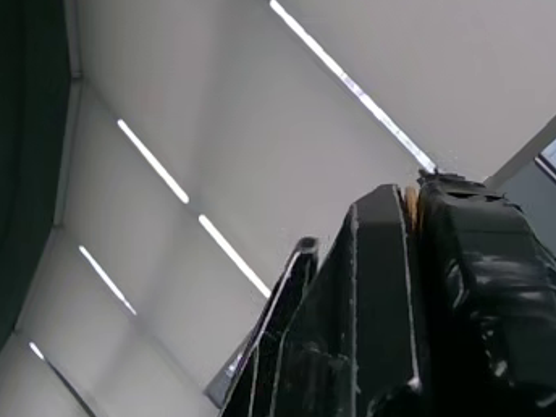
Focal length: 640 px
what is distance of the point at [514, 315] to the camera approximately 6.0 cm
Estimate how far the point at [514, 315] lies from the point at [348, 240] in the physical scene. approximately 2.4 cm
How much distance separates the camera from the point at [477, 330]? approximately 6.0 cm
